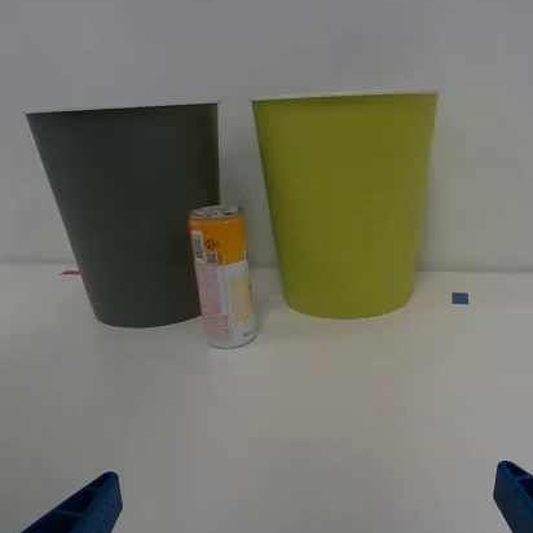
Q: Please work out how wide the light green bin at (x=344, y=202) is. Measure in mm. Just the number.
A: 170
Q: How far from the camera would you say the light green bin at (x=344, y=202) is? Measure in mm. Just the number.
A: 500
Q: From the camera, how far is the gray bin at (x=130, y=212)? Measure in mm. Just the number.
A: 504
